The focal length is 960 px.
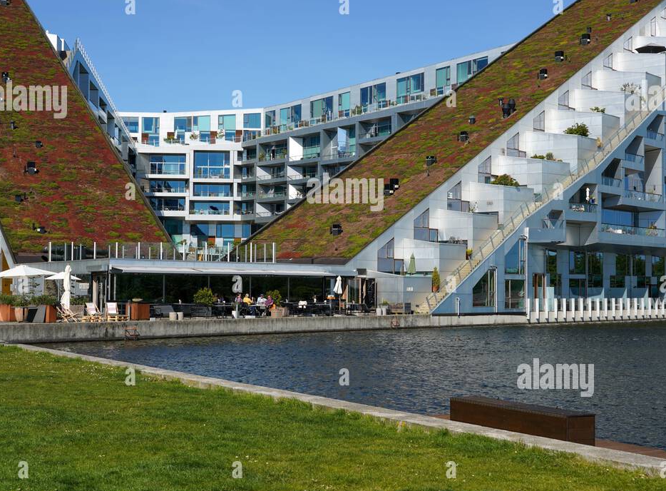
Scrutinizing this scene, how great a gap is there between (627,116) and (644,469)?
6258 cm

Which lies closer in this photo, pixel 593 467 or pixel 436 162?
pixel 593 467

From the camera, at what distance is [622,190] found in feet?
220

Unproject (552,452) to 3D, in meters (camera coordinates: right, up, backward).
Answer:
(2.66, -2.49, -11.62)

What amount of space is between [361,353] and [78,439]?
22016mm

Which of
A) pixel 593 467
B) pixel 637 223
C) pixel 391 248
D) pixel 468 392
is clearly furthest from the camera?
pixel 637 223

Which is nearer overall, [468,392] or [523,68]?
[468,392]

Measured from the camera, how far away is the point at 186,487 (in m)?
9.48

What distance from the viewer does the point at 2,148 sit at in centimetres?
6968

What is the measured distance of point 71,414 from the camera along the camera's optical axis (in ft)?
46.5

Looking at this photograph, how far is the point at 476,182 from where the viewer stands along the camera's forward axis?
204 ft

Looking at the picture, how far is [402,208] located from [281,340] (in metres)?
21.8

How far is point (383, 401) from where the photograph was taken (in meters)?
20.4

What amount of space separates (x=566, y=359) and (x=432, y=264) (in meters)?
22.9

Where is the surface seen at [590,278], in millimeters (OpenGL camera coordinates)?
(18736, -2416, -69832)

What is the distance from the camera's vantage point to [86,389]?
17757 mm

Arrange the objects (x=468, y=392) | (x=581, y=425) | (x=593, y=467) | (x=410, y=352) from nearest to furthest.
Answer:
(x=593, y=467) → (x=581, y=425) → (x=468, y=392) → (x=410, y=352)

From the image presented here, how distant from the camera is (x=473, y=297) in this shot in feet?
185

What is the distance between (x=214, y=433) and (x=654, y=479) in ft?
18.3

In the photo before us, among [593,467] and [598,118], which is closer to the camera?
[593,467]

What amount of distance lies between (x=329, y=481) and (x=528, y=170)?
54096mm

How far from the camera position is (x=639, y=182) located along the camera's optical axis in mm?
71632

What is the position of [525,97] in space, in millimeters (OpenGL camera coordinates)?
(14269, 10983, -70928)
